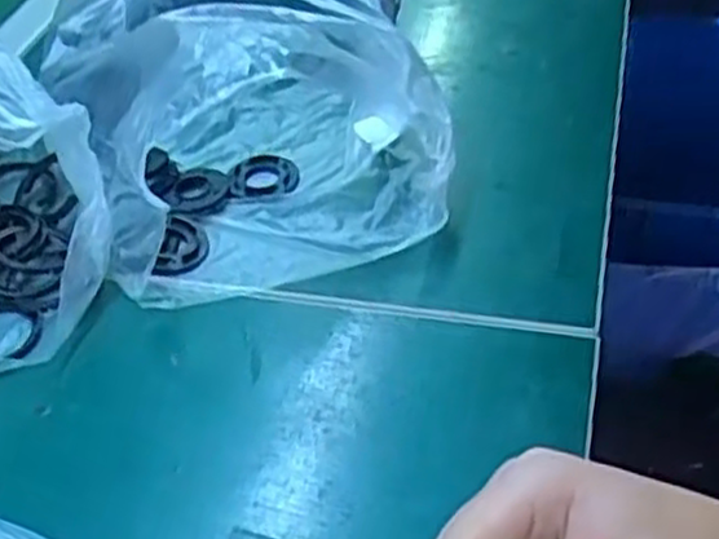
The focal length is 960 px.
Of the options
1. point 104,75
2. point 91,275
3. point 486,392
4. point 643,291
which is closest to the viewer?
point 486,392

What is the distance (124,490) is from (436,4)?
451 millimetres

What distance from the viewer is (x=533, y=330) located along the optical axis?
1.603ft

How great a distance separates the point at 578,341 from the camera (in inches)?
18.82

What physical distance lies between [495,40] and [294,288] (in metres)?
0.28

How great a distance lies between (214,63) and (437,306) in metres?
0.17

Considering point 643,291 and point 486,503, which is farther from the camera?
point 643,291

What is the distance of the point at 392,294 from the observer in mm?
510

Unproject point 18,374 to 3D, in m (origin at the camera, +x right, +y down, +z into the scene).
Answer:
(-0.170, 0.052, 0.465)

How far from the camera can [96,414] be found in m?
0.45

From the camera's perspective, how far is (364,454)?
17.04 inches

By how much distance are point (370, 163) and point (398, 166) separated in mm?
17

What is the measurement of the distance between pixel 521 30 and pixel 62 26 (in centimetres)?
32.4

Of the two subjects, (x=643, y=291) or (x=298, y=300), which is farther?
(x=643, y=291)

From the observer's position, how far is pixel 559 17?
737mm

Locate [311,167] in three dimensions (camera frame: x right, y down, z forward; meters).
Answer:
(-0.030, -0.062, 0.589)

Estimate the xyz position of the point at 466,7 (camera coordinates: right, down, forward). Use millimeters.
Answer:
(76, -191, 721)

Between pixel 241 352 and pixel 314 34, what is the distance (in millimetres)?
179

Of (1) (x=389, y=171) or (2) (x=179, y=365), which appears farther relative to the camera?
(1) (x=389, y=171)

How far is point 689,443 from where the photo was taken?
0.88 metres

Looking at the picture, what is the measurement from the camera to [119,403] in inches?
17.90

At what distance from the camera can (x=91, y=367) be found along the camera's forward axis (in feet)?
1.54

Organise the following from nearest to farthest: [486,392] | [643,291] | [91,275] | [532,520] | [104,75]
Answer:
[532,520] < [486,392] < [91,275] < [104,75] < [643,291]
